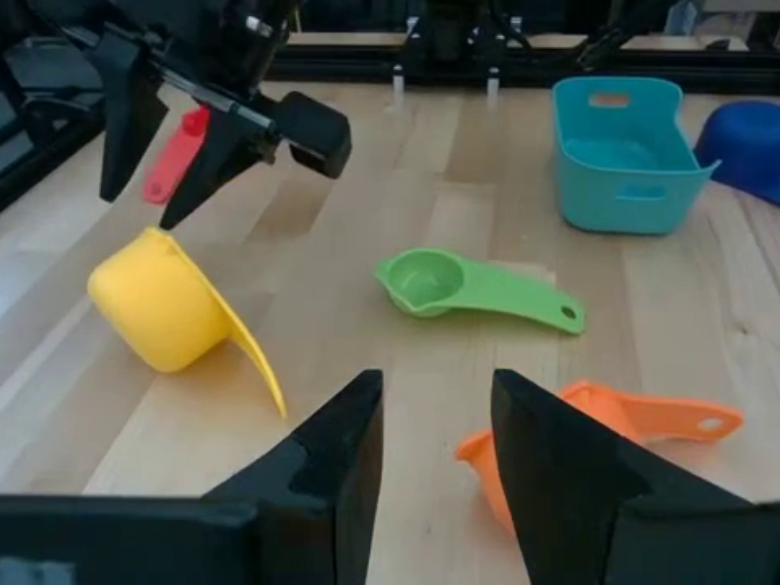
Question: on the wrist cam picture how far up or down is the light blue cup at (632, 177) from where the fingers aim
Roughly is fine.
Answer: Up 10 millimeters

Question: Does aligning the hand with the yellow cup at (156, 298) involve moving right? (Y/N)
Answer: N

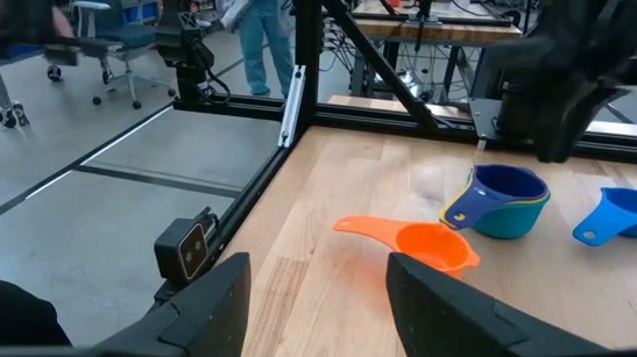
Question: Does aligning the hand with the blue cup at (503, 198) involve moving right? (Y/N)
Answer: Y

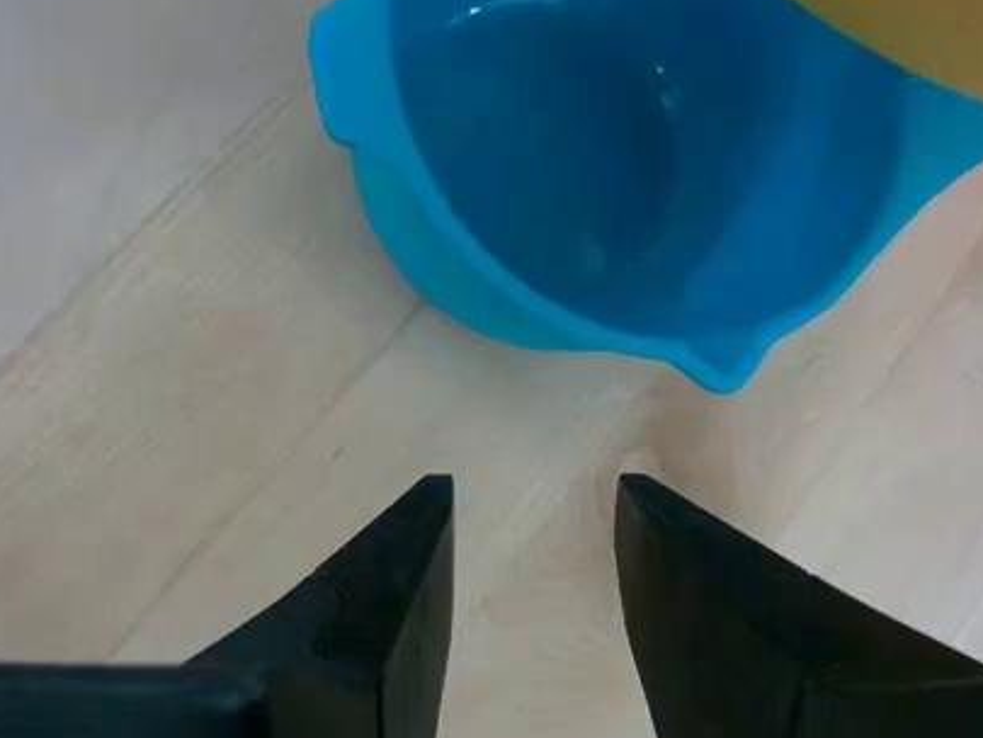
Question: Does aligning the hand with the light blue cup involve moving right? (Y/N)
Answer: Y

